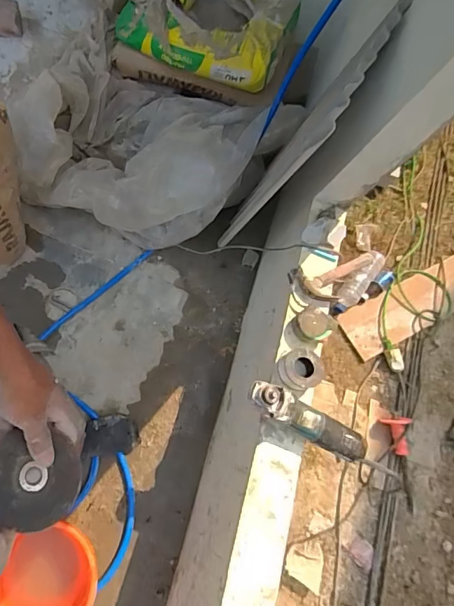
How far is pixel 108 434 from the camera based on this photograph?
3.745 ft

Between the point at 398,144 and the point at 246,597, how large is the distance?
0.920 metres

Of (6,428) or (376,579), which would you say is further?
(376,579)

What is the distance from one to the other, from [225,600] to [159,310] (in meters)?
0.724

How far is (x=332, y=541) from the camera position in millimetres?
1279

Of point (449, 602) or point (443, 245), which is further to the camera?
point (443, 245)

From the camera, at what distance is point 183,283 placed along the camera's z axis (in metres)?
1.365

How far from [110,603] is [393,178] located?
5.142 feet

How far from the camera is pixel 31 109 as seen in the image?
1048 millimetres

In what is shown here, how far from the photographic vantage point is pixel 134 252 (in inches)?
51.48

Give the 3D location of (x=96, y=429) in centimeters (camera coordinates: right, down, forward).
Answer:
(-37.3, 33.8, 113.7)

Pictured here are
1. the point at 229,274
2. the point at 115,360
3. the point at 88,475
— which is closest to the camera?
the point at 88,475

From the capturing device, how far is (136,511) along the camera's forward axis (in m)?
1.171

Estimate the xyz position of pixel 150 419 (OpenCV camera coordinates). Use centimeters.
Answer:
(-24.3, 32.5, 122.7)

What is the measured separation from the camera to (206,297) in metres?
1.380

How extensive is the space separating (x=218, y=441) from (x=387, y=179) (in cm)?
108.0

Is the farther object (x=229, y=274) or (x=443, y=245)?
(x=443, y=245)

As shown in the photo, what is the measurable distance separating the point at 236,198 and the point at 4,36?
3.307 ft

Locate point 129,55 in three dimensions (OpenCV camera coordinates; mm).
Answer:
(-341, -840, 1294)

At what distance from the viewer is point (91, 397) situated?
119.4 centimetres

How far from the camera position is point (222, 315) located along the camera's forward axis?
54.23 inches

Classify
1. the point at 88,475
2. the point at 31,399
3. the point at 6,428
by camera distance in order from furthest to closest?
the point at 88,475 > the point at 6,428 > the point at 31,399

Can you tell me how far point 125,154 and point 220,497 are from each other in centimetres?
107.1
